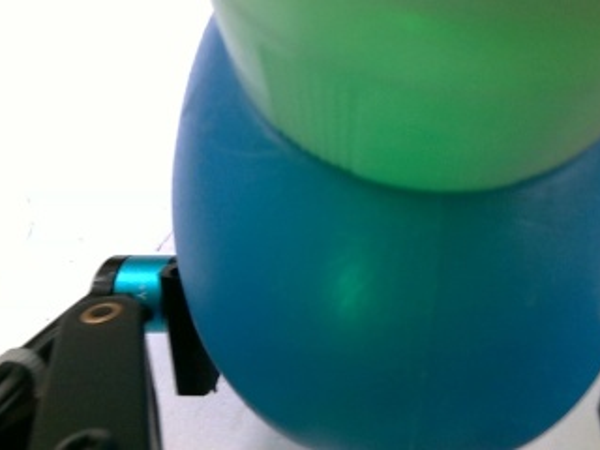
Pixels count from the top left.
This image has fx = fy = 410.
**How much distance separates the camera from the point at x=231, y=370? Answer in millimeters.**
72 mm

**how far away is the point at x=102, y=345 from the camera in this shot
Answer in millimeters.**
70 mm

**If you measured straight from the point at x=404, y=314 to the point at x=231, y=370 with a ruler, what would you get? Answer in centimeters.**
3.2 cm

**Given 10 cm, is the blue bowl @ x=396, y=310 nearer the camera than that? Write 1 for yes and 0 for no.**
1

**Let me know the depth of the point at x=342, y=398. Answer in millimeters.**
63 mm

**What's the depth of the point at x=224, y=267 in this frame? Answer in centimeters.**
6.9 cm

